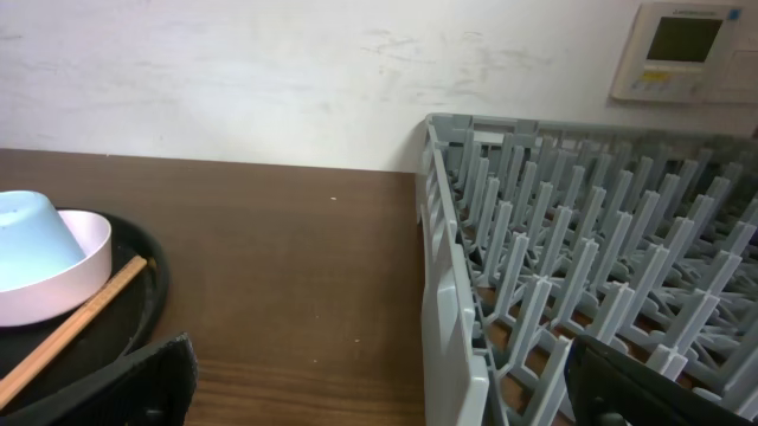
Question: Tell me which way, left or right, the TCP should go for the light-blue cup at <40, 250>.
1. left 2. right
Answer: 1

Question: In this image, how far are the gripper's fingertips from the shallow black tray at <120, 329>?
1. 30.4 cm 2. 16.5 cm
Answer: 1

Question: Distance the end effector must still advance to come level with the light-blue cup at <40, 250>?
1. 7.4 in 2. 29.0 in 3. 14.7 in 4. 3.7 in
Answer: 1

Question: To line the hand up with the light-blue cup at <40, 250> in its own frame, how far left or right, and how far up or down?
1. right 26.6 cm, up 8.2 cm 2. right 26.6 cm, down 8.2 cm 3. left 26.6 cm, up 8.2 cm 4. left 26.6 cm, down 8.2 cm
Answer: 4

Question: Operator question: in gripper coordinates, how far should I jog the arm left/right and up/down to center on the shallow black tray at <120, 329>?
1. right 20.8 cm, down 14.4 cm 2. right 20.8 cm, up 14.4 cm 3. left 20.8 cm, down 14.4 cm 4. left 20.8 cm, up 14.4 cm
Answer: 3

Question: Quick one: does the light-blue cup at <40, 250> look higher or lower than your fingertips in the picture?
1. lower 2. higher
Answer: 2

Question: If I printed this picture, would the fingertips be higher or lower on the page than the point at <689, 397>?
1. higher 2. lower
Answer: 1

